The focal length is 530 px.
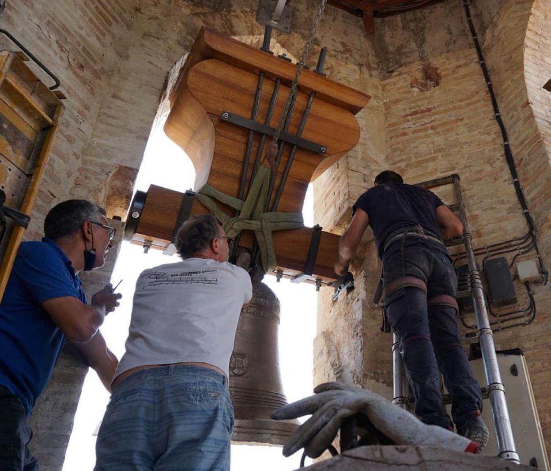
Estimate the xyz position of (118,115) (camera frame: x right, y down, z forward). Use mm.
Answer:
(-1114, -853, 3775)

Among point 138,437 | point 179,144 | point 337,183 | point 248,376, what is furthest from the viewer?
point 337,183

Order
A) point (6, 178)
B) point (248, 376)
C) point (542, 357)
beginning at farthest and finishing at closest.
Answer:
point (542, 357)
point (248, 376)
point (6, 178)

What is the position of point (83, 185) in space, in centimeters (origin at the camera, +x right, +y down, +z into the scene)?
(-121, -31, 336)

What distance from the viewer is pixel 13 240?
200 centimetres

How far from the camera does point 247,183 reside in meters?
3.49

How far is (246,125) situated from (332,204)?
134cm

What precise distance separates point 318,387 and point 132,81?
3230 mm

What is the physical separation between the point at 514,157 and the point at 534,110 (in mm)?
416

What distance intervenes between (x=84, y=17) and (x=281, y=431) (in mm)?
3249

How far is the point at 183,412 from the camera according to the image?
5.36 ft

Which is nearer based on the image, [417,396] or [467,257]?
[417,396]

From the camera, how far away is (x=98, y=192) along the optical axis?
3.36 metres

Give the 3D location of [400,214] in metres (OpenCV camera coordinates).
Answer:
(0.71, -0.12, 3.02)

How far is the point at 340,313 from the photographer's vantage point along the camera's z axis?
13.6 ft

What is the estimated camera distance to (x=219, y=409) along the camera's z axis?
1693 millimetres

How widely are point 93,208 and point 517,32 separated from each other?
4.10 meters

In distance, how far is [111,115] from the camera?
3754mm

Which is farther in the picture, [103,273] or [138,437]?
[103,273]

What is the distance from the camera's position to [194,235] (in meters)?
2.31

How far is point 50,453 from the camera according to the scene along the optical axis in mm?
2420

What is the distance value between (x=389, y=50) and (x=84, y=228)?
165 inches

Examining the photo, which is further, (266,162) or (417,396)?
(266,162)
